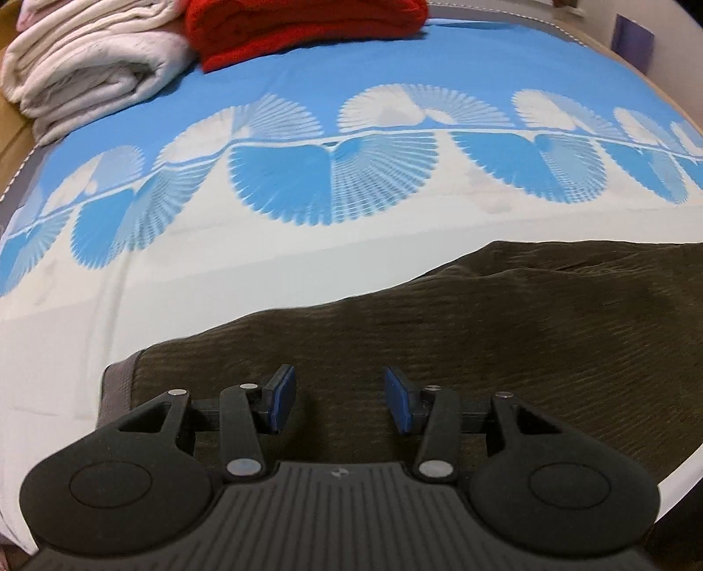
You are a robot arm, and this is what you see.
1. Any bed sheet in view?
yes
2. Which one is closer to the lens, point (x=166, y=455) or point (x=385, y=46), in this image?
point (x=166, y=455)
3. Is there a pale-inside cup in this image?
no
